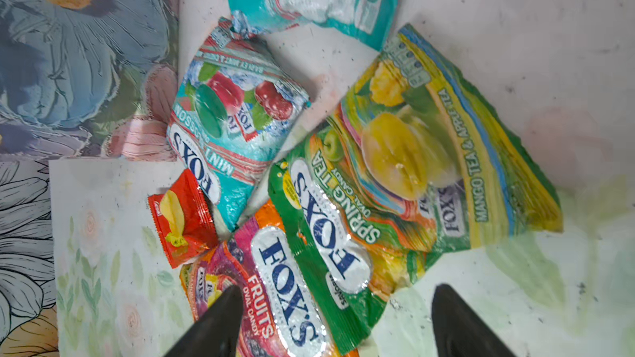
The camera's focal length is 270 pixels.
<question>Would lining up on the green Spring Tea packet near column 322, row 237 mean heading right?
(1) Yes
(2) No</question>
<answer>2</answer>
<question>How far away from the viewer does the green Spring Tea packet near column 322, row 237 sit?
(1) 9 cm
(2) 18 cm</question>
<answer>2</answer>
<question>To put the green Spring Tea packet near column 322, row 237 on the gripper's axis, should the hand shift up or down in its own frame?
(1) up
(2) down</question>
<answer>2</answer>
